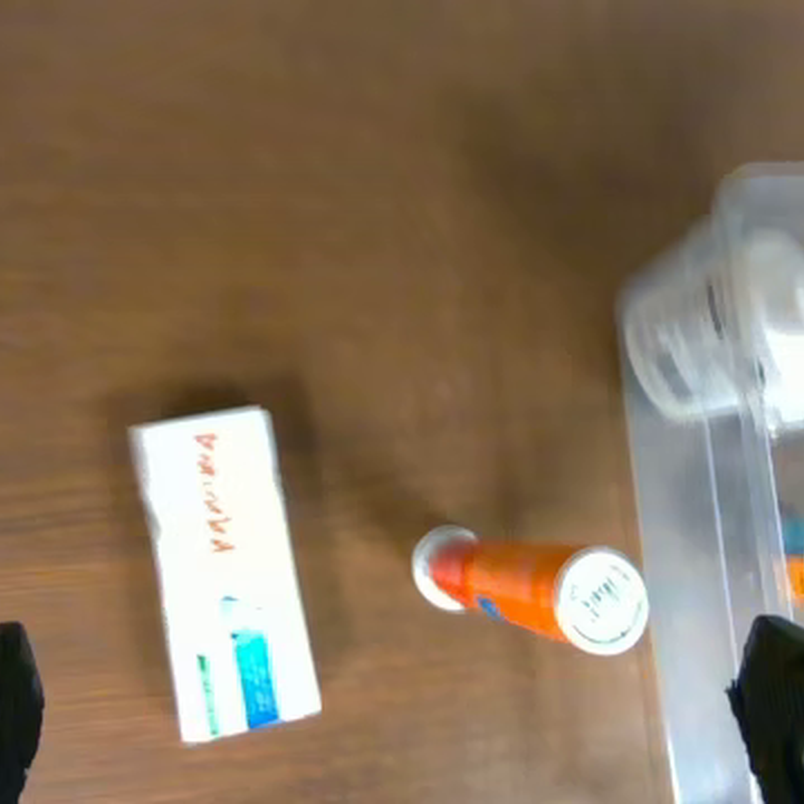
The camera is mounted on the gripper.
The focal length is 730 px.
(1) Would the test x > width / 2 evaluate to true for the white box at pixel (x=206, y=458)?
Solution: No.
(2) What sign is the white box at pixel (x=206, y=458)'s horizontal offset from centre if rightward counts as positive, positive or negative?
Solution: Negative.
